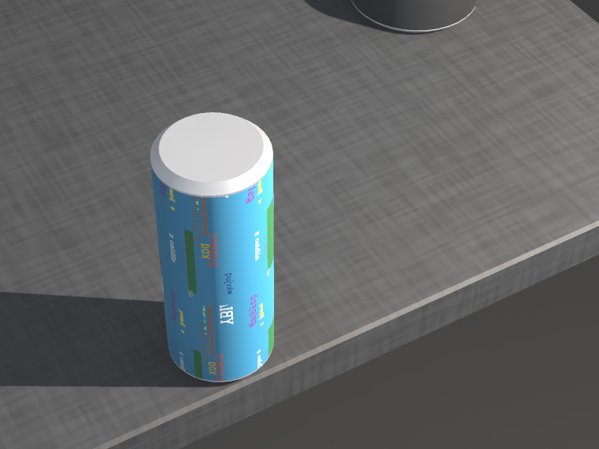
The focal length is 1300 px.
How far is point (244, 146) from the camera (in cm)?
55.9
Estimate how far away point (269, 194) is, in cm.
56.6
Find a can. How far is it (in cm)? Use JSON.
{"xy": [216, 243], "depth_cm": 56.3}
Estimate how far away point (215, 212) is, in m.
0.550
